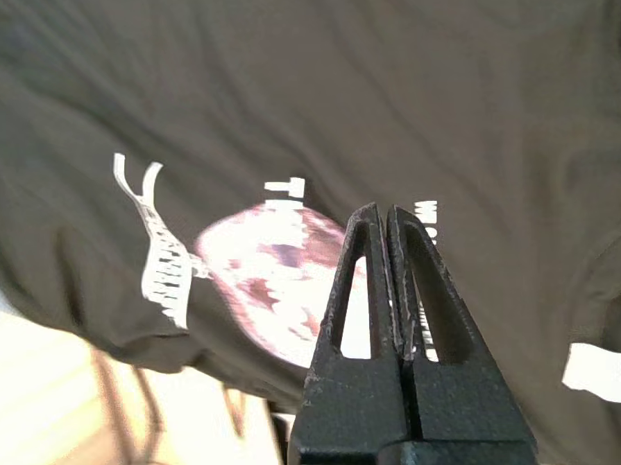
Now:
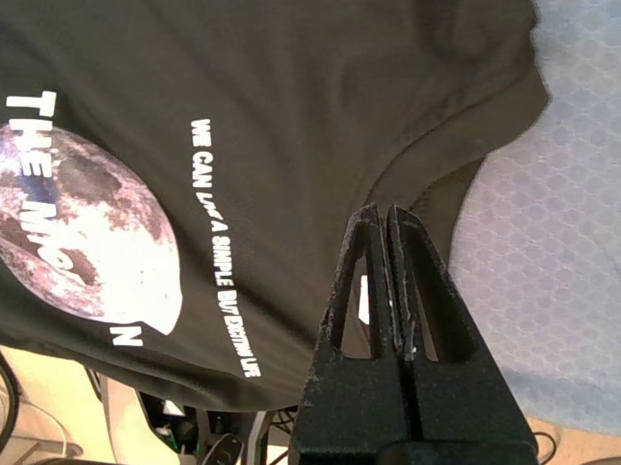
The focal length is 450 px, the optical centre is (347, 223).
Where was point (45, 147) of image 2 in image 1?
[296, 223]
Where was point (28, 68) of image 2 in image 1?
[283, 160]
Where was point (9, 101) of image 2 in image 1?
[266, 186]
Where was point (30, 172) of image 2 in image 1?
[280, 242]
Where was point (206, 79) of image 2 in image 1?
[437, 168]
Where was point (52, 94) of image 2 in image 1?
[300, 180]
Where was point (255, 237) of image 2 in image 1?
[469, 303]
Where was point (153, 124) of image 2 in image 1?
[385, 204]
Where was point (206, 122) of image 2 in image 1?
[433, 203]
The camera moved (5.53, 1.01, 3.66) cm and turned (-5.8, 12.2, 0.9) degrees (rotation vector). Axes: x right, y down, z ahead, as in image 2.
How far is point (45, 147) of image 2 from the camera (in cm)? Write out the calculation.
In image 1: (296, 223)
Lens distortion: small
Corrected for the turn = (296, 223) rotated by (5.8, -12.2, -0.9) degrees = (194, 178)
Parallax in x = 194 - 45 = 149 px
Pixels from centre = 194 - 347 = -153 px
Depth = (focal length * move right - pixels from centre * move ahead) / parallax = (450 * 5.53 - (-153) * 3.66) / 149 = (2488.5 - (-559.98)) / 149 = 3048.48 / 149 = 20.5 cm
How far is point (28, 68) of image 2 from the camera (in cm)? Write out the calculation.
In image 1: (283, 160)
Lens distortion: small
Corrected for the turn = (283, 160) rotated by (5.8, -12.2, -0.9) degrees = (177, 109)
Parallax in x = 177 - 28 = 149 px
Pixels from centre = 177 - 347 = -170 px
Depth = (focal length * move right - pixels from centre * move ahead) / parallax = (450 * 5.53 - (-170) * 3.66) / 149 = (2488.5 - (-622.2)) / 149 = 3110.7 / 149 = 20.9 cm
